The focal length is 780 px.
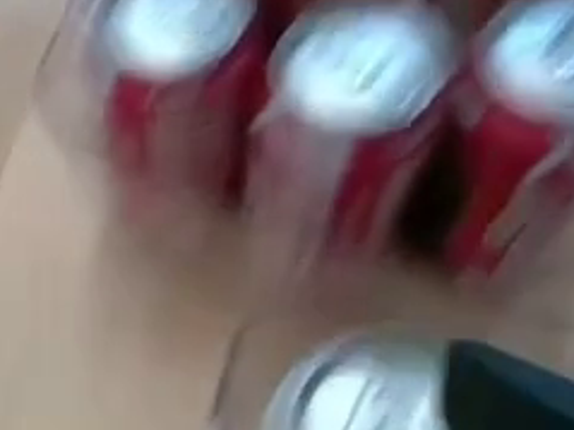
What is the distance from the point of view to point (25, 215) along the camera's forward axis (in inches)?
14.52

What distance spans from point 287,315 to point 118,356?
0.253ft

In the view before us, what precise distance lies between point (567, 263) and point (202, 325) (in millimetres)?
167

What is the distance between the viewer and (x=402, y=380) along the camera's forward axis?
0.691 ft

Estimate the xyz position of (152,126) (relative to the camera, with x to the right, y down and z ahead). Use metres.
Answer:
(-0.048, -0.031, 0.273)

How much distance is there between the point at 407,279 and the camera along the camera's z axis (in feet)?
1.22

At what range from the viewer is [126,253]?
36.2 centimetres

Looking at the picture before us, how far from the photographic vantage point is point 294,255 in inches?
11.70

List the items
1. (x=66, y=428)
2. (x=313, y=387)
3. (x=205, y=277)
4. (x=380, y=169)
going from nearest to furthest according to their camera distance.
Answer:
(x=313, y=387) < (x=380, y=169) < (x=66, y=428) < (x=205, y=277)

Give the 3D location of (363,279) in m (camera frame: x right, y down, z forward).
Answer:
(0.033, 0.030, 0.368)

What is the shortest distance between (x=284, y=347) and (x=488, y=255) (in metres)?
0.09

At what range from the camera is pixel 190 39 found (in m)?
0.27

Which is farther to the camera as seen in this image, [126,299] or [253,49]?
[126,299]

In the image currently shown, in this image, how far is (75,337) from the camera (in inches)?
13.31

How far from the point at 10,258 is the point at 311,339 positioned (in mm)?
145

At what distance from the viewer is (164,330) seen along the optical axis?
0.34 metres

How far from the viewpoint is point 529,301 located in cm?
37.2

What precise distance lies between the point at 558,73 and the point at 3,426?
9.71 inches

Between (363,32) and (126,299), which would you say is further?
(126,299)

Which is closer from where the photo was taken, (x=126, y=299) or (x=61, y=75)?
(x=126, y=299)

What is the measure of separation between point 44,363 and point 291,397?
0.527 feet

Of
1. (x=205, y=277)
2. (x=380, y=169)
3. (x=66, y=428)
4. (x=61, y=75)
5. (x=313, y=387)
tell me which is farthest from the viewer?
(x=61, y=75)

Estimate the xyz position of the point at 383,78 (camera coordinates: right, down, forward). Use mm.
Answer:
(29, -44, 264)
